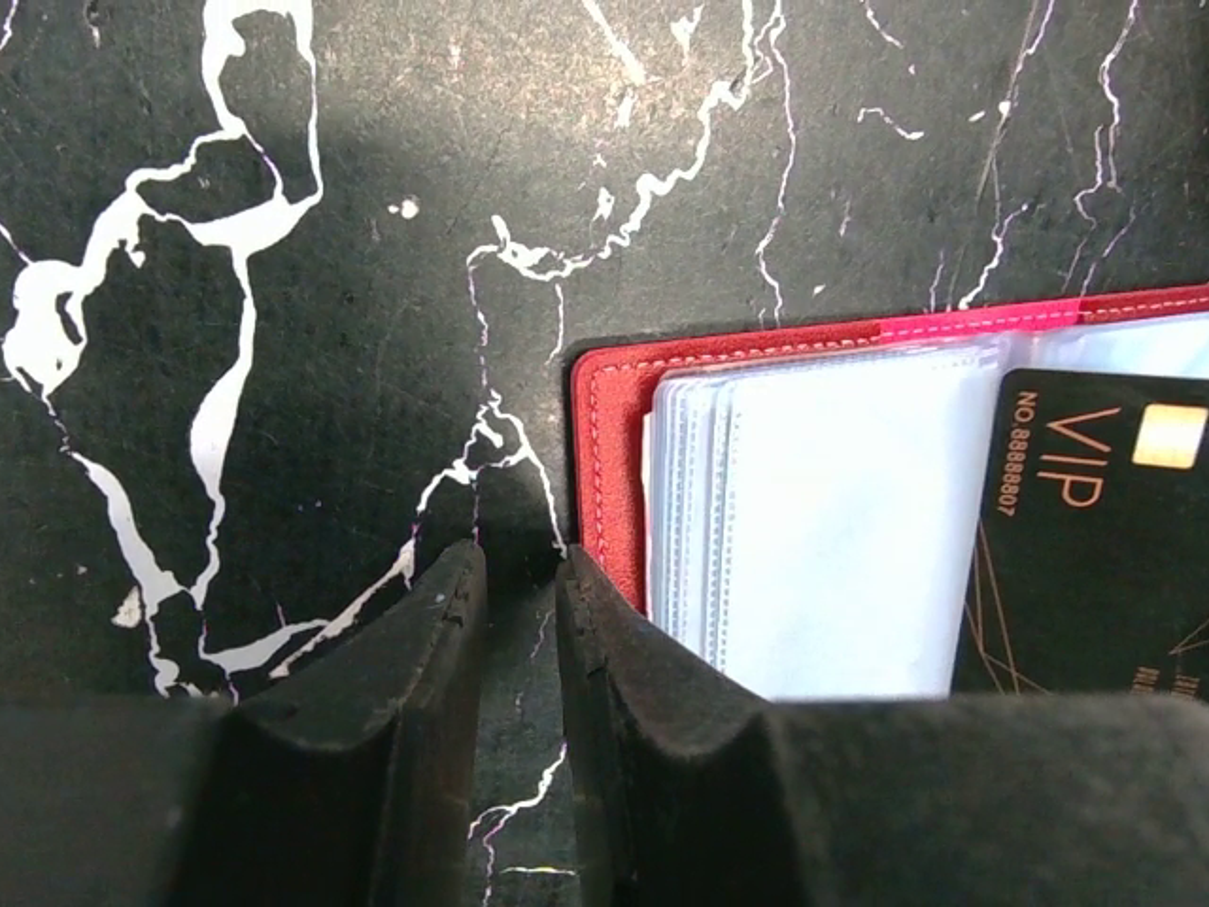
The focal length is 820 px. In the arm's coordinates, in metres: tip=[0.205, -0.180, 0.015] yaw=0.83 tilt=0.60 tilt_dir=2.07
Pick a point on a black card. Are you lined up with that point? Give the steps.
Black card: pixel (1164, 511)
Going straight down, the gripper lands at: (513, 553)
Gap right in the picture ~ 0.111 m
Gap up in the picture ~ 0.011 m
Picture right, in the arm's axes = (cos(yaw), sin(yaw)) = (cos(0.83), sin(0.83)) = (0.675, 0.738)
Picture up, in the arm's axes = (-sin(yaw), cos(yaw)) = (-0.738, 0.675)
Move = gap right * picture right + gap up * picture up = 0.111 * (0.675, 0.738) + 0.011 * (-0.738, 0.675) = (0.067, 0.089) m
New position = tip + move = (0.205, -0.180) + (0.067, 0.089) = (0.272, -0.091) m
Distance to move = sqrt(0.067**2 + 0.089**2) = 0.111 m
Lined up (within 0.02 m)? 0.111 >= 0.02, so no
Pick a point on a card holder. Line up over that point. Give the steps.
Card holder: pixel (818, 448)
Going straight down, the gripper lands at: (513, 553)
Gap right in the picture ~ 0.055 m
Gap up in the picture ~ 0.019 m
Picture right, in the arm's axes = (cos(yaw), sin(yaw)) = (cos(0.83), sin(0.83)) = (0.675, 0.738)
Picture up, in the arm's axes = (-sin(yaw), cos(yaw)) = (-0.738, 0.675)
Move = gap right * picture right + gap up * picture up = 0.055 * (0.675, 0.738) + 0.019 * (-0.738, 0.675) = (0.023, 0.053) m
New position = tip + move = (0.205, -0.180) + (0.023, 0.053) = (0.228, -0.127) m
Distance to move = sqrt(0.023**2 + 0.053**2) = 0.058 m
Already lined up (within 0.02 m)? 0.058 >= 0.02, so no
